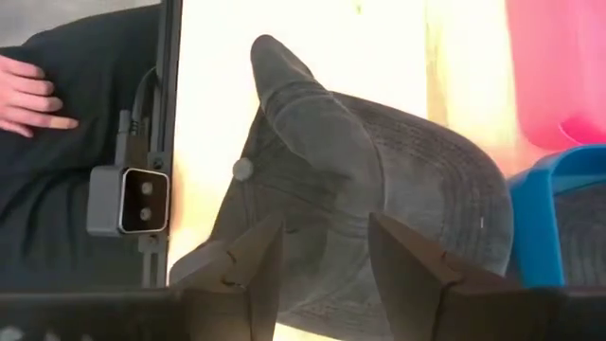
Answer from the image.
Question: In a straight line, how far is the hat near (346, 159) from the fingertips? No need to be exact.
Answer: My estimate: 7 cm.

Question: Which way is the pink bin near (556, 26) from the hand, and how far along each of the hand's axes? No need to be exact.
Answer: It's 17 cm right, 8 cm up and 14 cm forward.

Question: What's the left-right separation from the fingertips to the blue bin near (566, 170)? No need to be exact.
Answer: Best guess: 15 cm right.

Question: How much reach is still needed along the approach axis to get level with the blue bin near (566, 170)? No need to be exact.
Answer: Around 8 cm to go.

